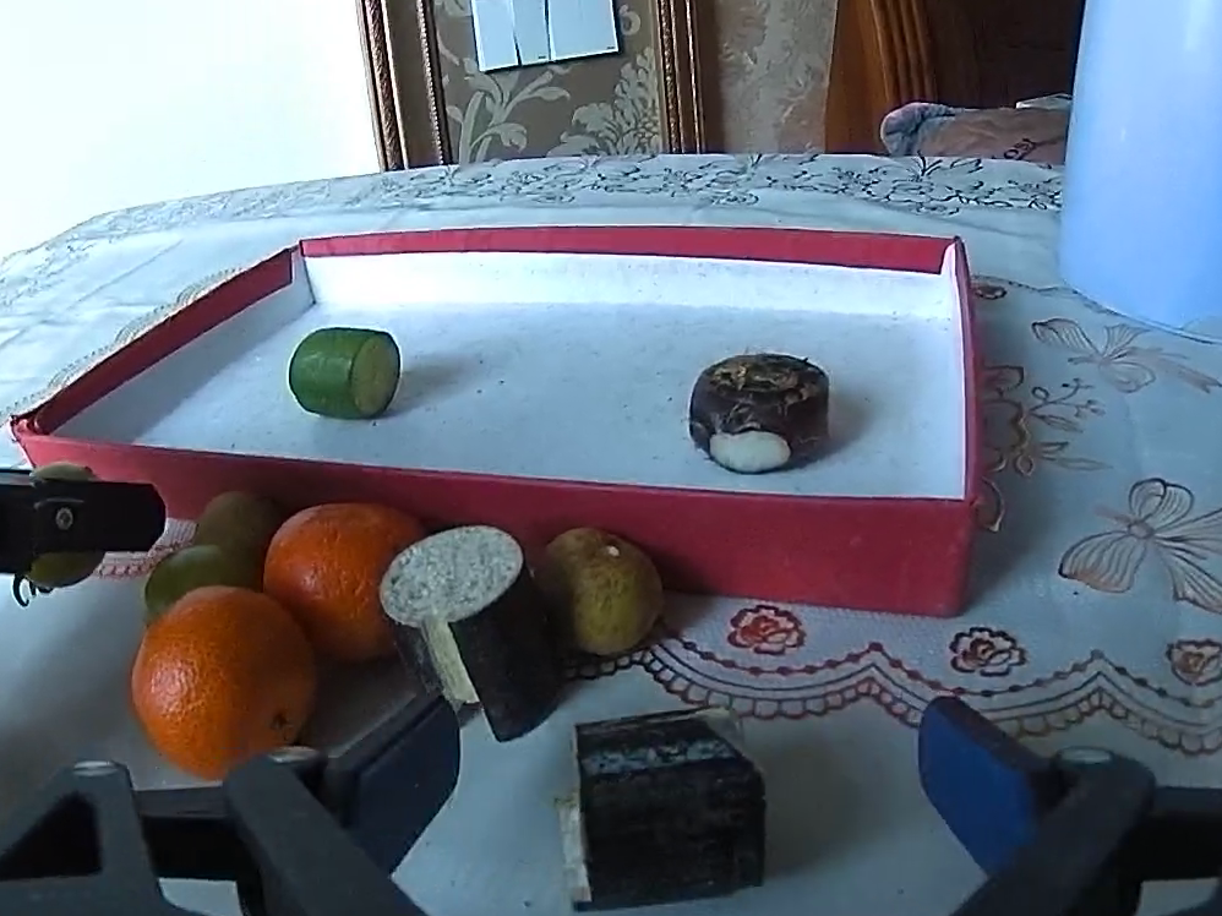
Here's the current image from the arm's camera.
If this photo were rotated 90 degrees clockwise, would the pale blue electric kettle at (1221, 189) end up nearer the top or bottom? Bottom
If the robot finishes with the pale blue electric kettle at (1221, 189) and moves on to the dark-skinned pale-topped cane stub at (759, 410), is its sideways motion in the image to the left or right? Left
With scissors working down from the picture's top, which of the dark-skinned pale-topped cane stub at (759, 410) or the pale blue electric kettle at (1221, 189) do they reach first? The pale blue electric kettle
